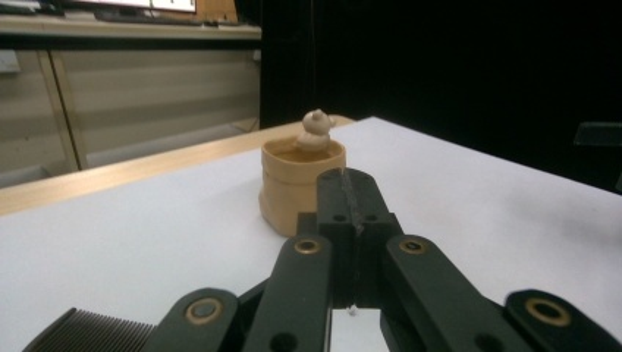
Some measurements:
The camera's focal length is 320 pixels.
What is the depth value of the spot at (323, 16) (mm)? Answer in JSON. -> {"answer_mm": 1177}
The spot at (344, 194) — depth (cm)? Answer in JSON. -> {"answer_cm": 9.1}
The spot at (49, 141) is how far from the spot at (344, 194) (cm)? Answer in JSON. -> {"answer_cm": 145.0}
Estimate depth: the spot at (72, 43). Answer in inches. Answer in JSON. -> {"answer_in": 32.3}
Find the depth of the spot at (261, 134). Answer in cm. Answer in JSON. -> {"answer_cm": 57.6}
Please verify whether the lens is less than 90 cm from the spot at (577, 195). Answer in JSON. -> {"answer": true}
